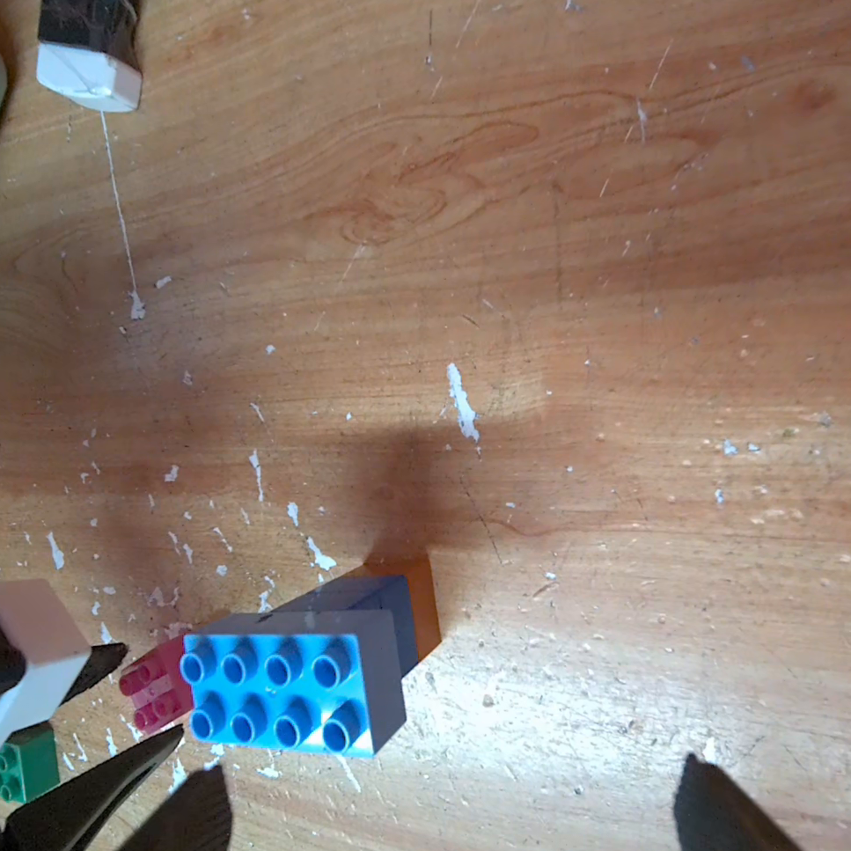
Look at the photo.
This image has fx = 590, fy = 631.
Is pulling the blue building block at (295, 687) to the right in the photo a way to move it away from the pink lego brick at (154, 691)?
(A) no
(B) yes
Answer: B
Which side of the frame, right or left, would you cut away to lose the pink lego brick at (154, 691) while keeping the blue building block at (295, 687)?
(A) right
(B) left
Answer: B
